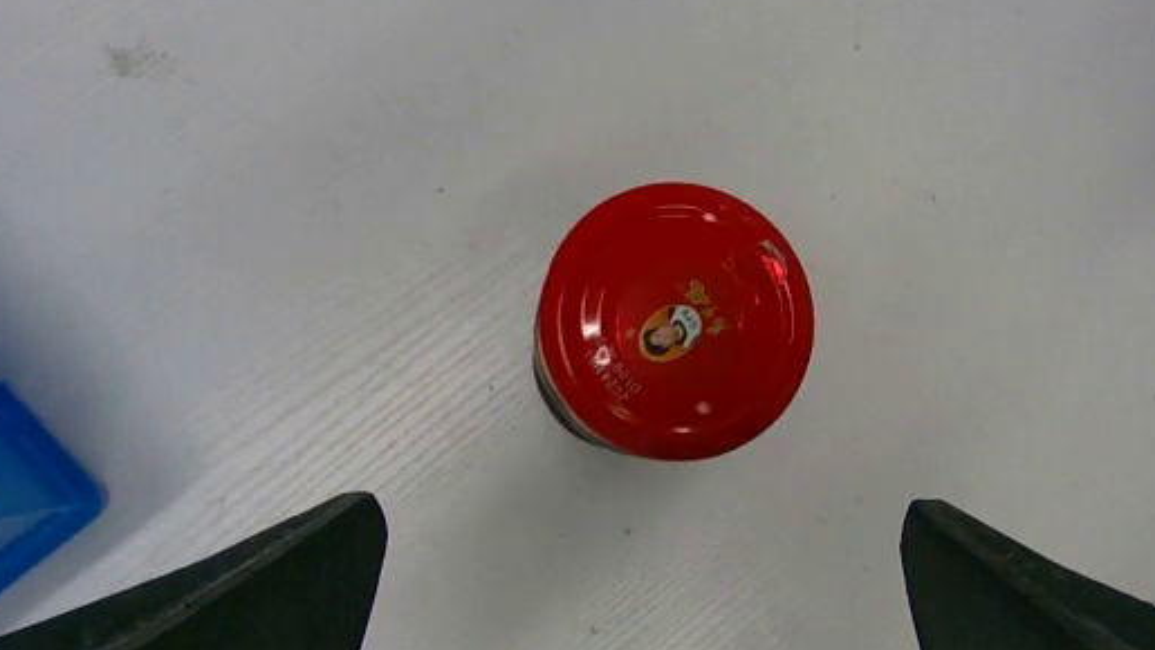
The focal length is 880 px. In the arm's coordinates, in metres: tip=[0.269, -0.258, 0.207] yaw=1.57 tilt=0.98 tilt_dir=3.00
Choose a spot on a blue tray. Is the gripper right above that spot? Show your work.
Blue tray: pixel (28, 491)
Where the gripper would land: (562, 498)
Gap right in the picture: about -0.164 m
Gap up in the picture: about 0.003 m
Picture right, in the arm's axes = (cos(yaw), sin(yaw)) = (cos(1.57), sin(1.57)) = (0.001, 1.000)
Picture up, in the arm's axes = (-sin(yaw), cos(yaw)) = (-1.000, 0.001)
Move = gap right * picture right + gap up * picture up = -0.164 * (0.001, 1.000) + 0.003 * (-1.000, 0.001) = (-0.003, -0.164) m
Goal = tip + move = (0.269, -0.258) + (-0.003, -0.164) = (0.266, -0.422) m
Distance to move = sqrt((-0.003)^2 + (-0.164)^2) = 0.164 m
Lined up (within 0.02 m)? 0.164 >= 0.02, so no
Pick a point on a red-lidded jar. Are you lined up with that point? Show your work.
Red-lidded jar: pixel (676, 301)
Where the gripper would land: (562, 498)
Gap right in the picture: about 0.015 m
Gap up in the picture: about 0.046 m
Picture right, in the arm's axes = (cos(yaw), sin(yaw)) = (cos(1.57), sin(1.57)) = (0.001, 1.000)
Picture up, in the arm's axes = (-sin(yaw), cos(yaw)) = (-1.000, 0.001)
Move = gap right * picture right + gap up * picture up = 0.015 * (0.001, 1.000) + 0.046 * (-1.000, 0.001) = (-0.046, 0.015) m
Goal = tip + move = (0.269, -0.258) + (-0.046, 0.015) = (0.223, -0.243) m
Distance to move = sqrt((-0.046)^2 + 0.015^2) = 0.048 m
Lined up (within 0.02 m)? 0.048 >= 0.02, so no
